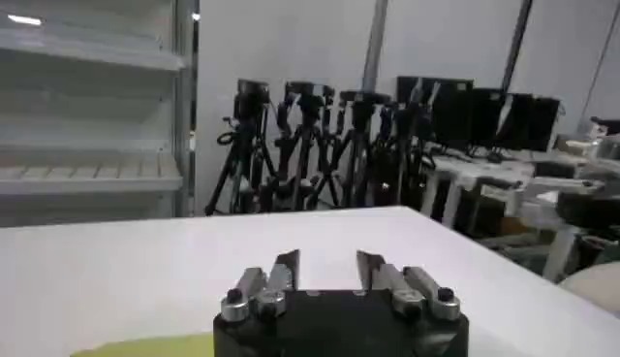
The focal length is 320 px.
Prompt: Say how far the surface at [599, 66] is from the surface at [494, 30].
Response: about 4.5ft

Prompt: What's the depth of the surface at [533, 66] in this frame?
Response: about 8.3ft

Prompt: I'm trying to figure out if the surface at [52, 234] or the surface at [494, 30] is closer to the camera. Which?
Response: the surface at [52, 234]

